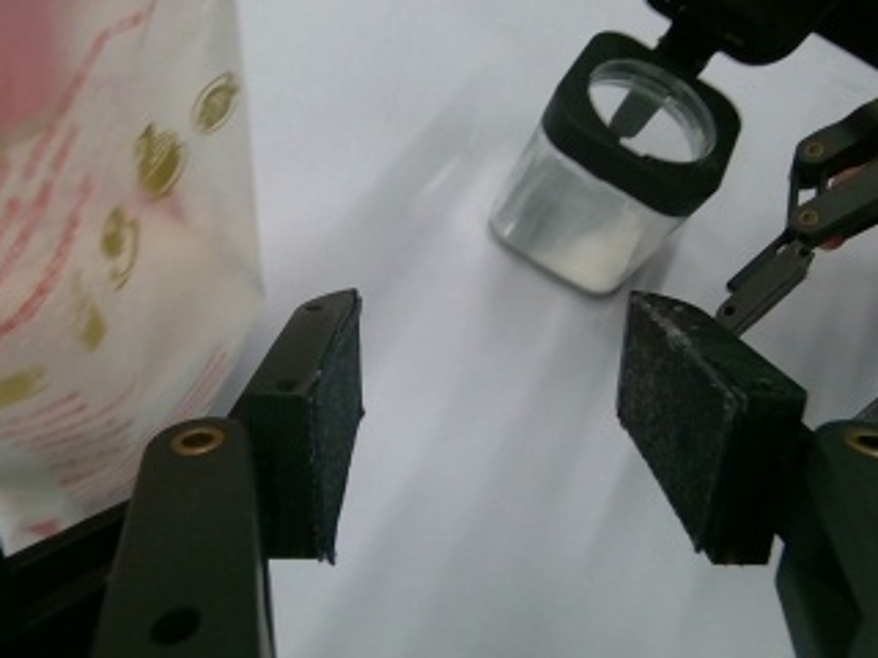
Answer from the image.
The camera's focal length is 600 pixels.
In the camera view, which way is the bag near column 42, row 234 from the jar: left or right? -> left
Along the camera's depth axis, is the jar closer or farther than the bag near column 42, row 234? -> farther
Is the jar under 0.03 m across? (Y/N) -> N
